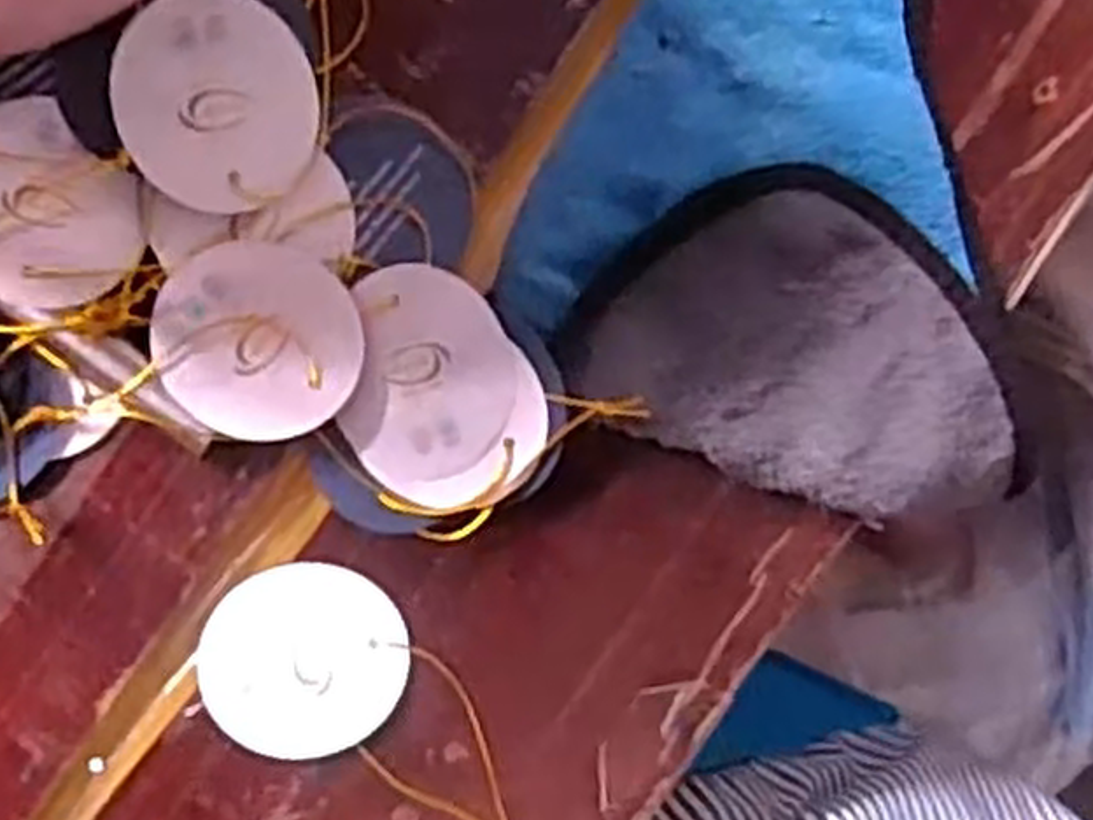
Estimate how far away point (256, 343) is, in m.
0.334
